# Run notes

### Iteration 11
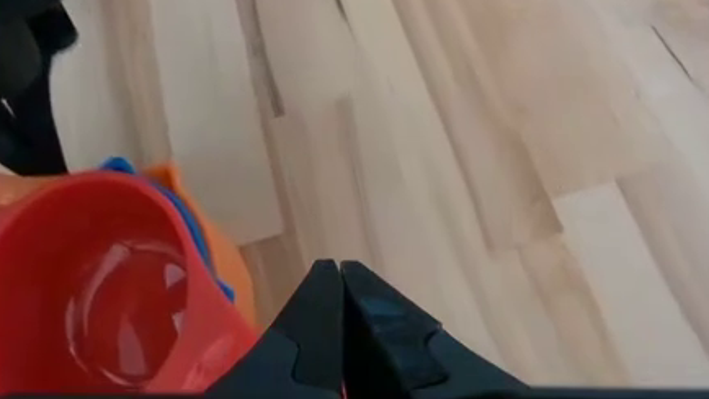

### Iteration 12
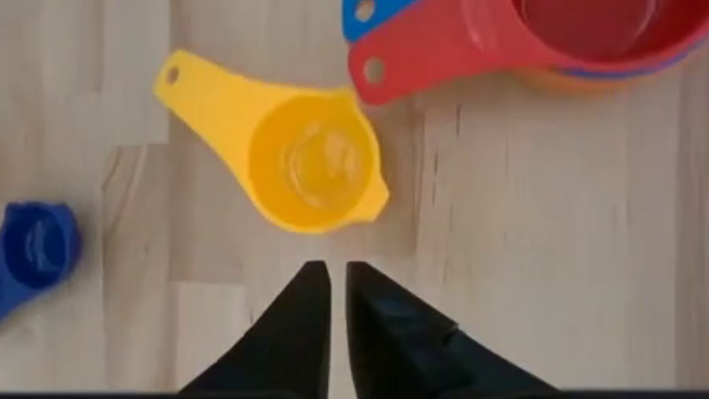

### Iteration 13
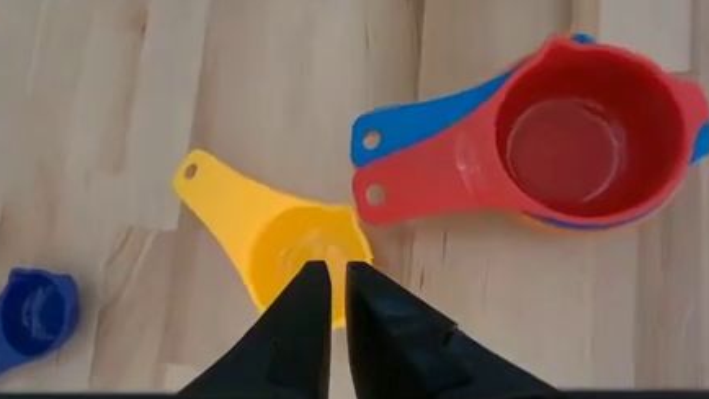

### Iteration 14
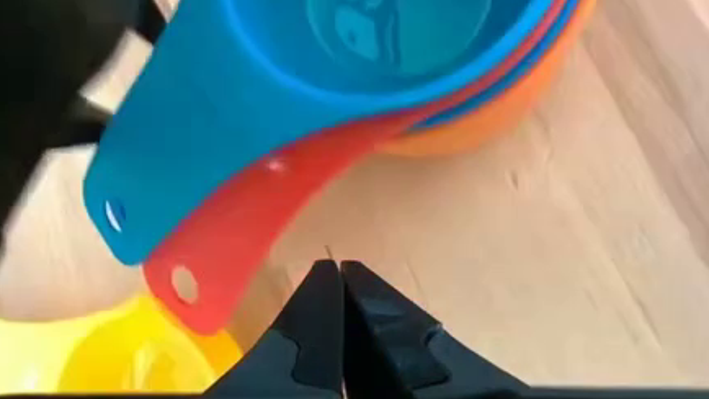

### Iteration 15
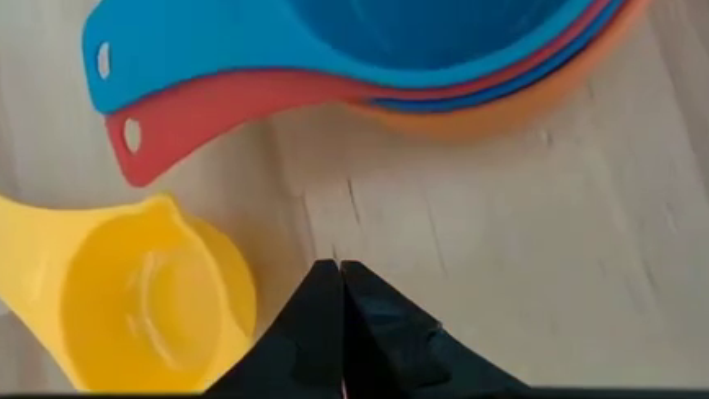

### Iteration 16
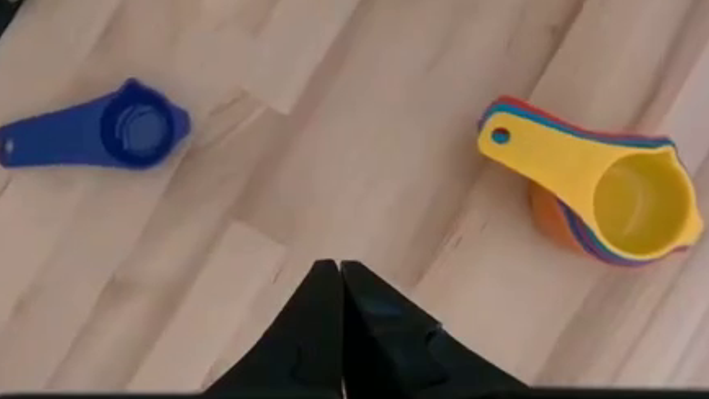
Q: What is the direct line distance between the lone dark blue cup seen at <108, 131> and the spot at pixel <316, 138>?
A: about 5.4 inches
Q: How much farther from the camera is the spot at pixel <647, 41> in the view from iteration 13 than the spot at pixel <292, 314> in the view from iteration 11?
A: 8.5 inches
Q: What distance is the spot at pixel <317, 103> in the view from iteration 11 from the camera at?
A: about 9.0 inches
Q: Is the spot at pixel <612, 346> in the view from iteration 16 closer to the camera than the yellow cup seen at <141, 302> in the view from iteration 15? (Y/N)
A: N
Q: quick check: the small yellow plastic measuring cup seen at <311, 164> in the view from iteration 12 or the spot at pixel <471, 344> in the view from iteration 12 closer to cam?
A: the spot at pixel <471, 344> in the view from iteration 12
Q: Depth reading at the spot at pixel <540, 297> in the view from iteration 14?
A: about 6.1 inches
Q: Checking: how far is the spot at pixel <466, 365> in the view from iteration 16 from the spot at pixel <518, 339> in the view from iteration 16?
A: about 14.0 inches
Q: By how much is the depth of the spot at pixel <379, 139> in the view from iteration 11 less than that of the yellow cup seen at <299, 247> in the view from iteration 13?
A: 3.0 inches
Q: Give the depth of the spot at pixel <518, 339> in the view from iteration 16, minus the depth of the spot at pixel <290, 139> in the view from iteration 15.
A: 8.6 inches
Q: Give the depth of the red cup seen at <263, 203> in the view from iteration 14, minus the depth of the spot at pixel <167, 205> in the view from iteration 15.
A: -1.4 inches
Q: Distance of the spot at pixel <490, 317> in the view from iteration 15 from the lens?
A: about 6.3 inches
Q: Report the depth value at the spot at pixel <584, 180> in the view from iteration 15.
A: about 6.1 inches
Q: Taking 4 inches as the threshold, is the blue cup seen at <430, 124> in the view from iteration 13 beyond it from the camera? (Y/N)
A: Y
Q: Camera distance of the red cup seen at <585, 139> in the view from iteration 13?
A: about 10.8 inches
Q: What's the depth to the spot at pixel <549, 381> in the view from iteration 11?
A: about 7.1 inches
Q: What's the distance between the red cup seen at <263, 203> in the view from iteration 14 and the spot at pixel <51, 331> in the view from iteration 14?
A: about 3.9 inches
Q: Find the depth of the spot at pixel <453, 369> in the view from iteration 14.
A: about 2.5 inches
